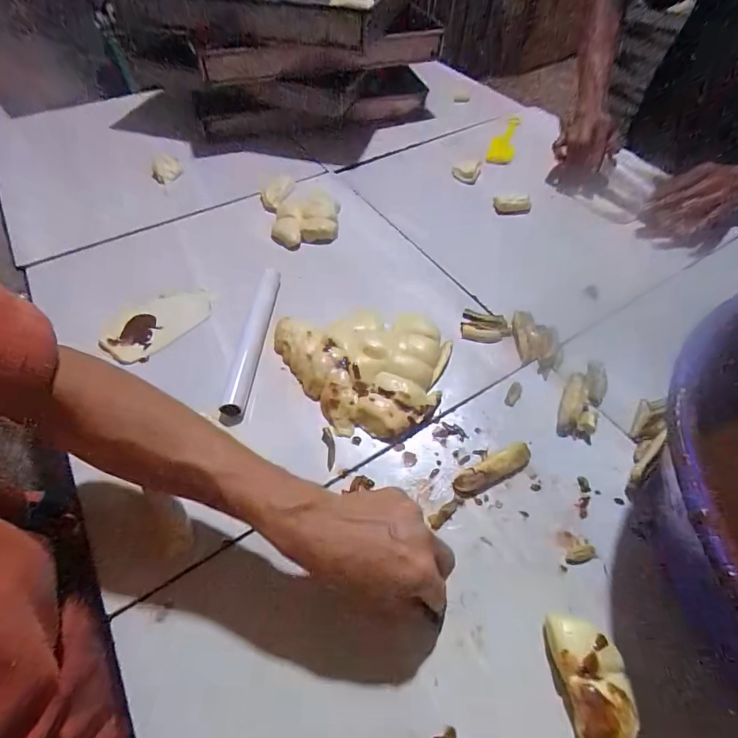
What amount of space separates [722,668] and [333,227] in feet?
2.102

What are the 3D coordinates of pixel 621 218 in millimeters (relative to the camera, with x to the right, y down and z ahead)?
(413, -246, 663)

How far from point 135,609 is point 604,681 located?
0.368 m

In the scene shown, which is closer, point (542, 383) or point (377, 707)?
point (377, 707)

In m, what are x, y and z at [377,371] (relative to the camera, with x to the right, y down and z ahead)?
(0.010, 0.003, 0.456)

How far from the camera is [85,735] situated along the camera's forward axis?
346 mm

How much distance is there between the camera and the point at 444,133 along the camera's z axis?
0.881m

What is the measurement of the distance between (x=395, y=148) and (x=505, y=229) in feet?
0.924

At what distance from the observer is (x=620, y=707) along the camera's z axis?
0.282 m

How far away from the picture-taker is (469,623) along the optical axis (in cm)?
33.6

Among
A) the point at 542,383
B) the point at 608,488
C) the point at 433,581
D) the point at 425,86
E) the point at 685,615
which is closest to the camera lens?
the point at 433,581

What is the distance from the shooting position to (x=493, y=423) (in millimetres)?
443

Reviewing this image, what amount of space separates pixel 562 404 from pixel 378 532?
0.888 ft

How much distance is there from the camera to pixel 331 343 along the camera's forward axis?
1.560ft

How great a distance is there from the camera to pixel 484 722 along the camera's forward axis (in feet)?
0.979

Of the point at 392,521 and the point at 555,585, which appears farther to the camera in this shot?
the point at 555,585

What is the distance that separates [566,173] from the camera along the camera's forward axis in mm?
711

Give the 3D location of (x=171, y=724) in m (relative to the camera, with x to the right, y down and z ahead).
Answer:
(-0.147, 0.264, 0.301)

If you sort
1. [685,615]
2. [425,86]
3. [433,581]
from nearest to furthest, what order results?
[433,581]
[685,615]
[425,86]

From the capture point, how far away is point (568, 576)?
0.354 meters

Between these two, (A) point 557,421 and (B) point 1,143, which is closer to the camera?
(A) point 557,421

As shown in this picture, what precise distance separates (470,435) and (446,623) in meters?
0.176

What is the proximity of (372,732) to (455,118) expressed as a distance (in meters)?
1.191
